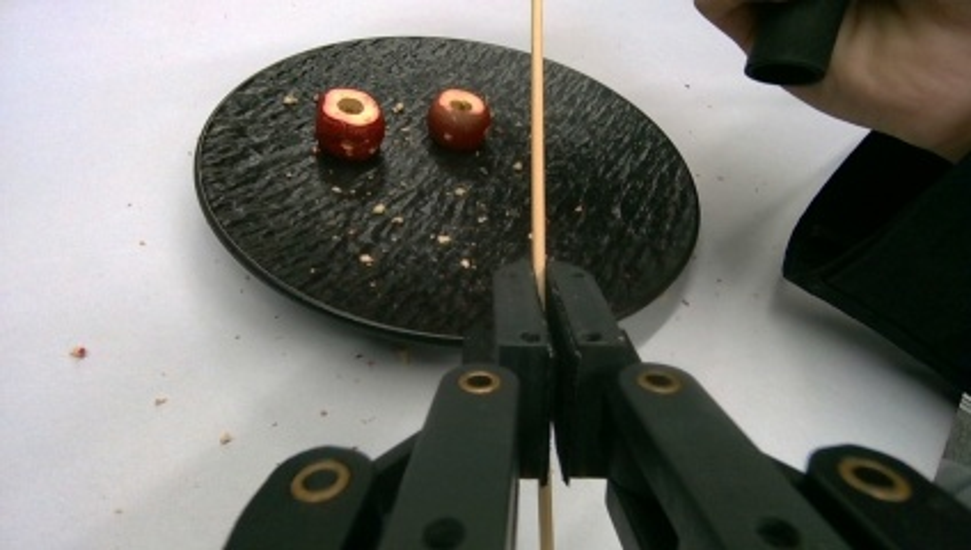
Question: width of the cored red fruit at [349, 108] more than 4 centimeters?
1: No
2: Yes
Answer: 1: No

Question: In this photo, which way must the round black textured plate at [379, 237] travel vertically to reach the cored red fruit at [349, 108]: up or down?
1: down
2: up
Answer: 2: up

